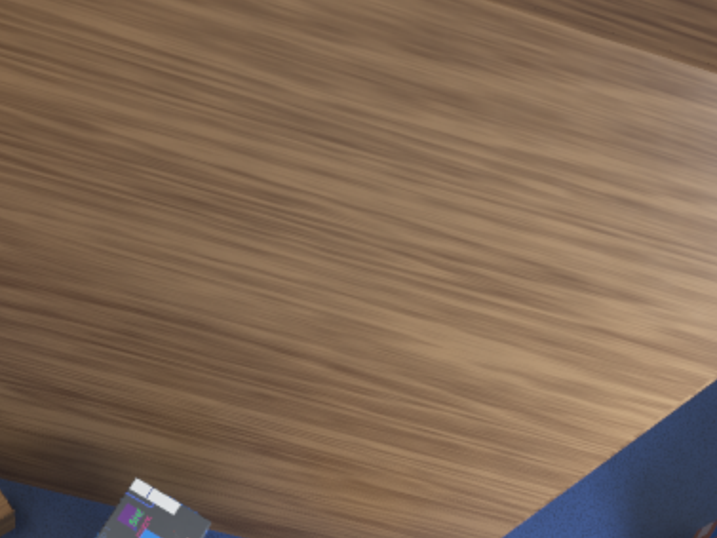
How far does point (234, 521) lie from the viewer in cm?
85.9

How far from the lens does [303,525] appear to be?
83.9 centimetres

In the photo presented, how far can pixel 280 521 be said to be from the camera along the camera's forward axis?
840mm

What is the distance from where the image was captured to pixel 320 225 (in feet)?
1.598

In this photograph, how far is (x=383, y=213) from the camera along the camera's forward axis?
472mm

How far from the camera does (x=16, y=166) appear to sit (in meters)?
0.485

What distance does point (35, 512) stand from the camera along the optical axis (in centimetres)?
85.5

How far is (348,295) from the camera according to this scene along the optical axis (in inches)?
21.04
